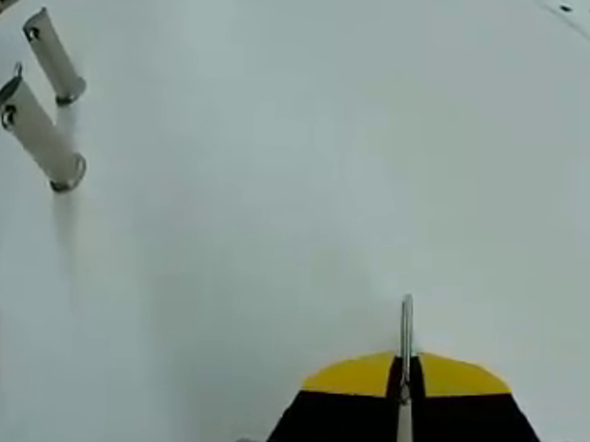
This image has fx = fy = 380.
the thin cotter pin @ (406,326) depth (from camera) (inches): 5
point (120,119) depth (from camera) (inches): 8
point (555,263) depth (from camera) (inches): 5
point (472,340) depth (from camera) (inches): 5
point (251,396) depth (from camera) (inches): 5
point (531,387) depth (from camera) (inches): 4
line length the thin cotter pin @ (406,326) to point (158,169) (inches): 5
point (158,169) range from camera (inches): 7
